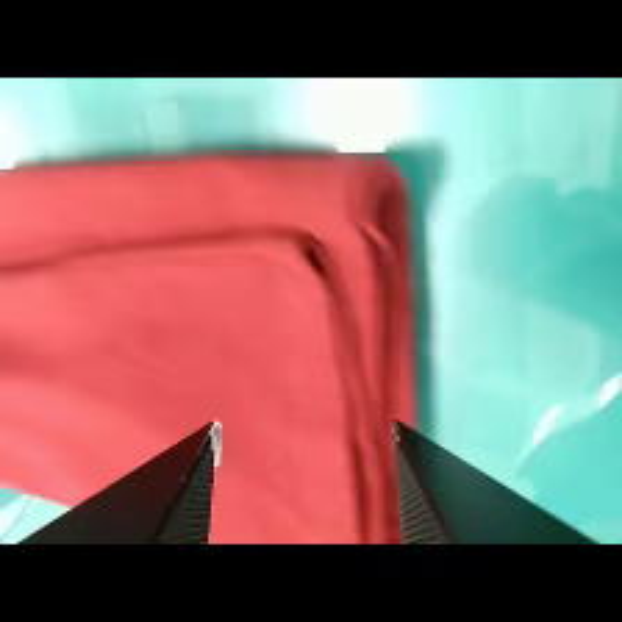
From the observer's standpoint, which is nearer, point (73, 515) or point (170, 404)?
point (73, 515)

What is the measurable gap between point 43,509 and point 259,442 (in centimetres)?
19.2

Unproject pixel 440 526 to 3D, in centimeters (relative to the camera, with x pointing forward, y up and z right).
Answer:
(13.4, -3.8, 3.6)

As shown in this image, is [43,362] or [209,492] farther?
[43,362]

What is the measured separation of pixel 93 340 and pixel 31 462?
116mm

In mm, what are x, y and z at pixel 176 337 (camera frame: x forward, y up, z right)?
(298, 4, -44)

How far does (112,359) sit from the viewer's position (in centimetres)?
32.4

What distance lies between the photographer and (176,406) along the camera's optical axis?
319mm

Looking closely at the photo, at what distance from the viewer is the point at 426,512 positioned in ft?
0.472

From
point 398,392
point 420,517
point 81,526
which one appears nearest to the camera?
point 81,526

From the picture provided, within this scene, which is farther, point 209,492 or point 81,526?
point 209,492

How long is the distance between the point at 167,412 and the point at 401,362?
134 mm

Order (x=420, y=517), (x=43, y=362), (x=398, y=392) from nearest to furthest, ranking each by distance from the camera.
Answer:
(x=420, y=517) < (x=398, y=392) < (x=43, y=362)

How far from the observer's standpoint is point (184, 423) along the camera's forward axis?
0.322 meters

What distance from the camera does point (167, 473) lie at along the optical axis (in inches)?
5.18

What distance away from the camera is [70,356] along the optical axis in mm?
335

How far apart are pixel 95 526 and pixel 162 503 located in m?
0.014

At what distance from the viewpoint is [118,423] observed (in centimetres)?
34.3

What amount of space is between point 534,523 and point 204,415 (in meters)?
0.214

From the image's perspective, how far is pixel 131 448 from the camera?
34.8 centimetres

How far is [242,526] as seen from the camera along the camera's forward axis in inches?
13.18

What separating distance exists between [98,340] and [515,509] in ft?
0.804

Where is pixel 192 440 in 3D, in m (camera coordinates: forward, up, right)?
(0.152, -0.023, -0.018)
